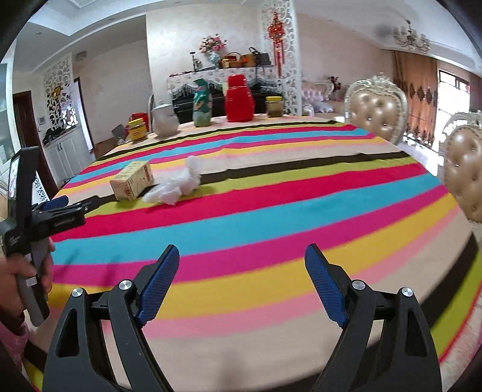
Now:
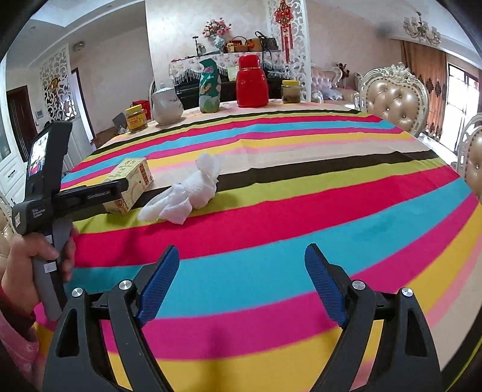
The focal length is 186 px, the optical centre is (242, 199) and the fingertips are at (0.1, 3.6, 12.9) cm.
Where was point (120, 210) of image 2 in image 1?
[128, 197]
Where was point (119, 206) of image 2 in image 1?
[128, 195]
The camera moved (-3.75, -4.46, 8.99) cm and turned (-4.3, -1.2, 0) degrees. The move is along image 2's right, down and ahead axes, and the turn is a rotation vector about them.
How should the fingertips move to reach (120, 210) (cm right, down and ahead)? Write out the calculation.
Same point in image 1: (128, 197)
Lens distortion: significant, but it mostly cancels in the depth
Without the rotation = (128, 197) rotated by (4.3, 1.2, 0) degrees = (133, 183)
Parallax in y = 183 - 210 = -27 px
Pixels from centre = 183 - 199 = -16 px
Depth = (focal length * move down - pixels from centre * move ahead) / parallax = (186 * (-4.46) - (-16) * 8.99) / (-27) = (-829.56 - (-143.84)) / (-27) = -685.72 / (-27) = 25.4 cm
Right of the camera: about -19.8 cm
Down from the camera: about 1.7 cm
From the fingertips = (right, down, depth) - fingertips = (-19.8, 1.7, 25.4) - (0.1, 3.6, 12.9) = (-19.9, -1.9, 12.5) cm
Is that point where the fingertips would close? no
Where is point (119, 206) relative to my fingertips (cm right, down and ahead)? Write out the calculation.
Same point in image 1: (128, 195)
Lens distortion: too large to triangulate
Depth by eye: about 24.0 cm
Right of the camera: about -18.9 cm
Down from the camera: about 1.1 cm
From the fingertips = (right, down, depth) - fingertips = (-18.9, 1.1, 24.0) - (0.1, 3.6, 12.9) = (-19.0, -2.5, 11.1) cm
Is that point where the fingertips would close? no
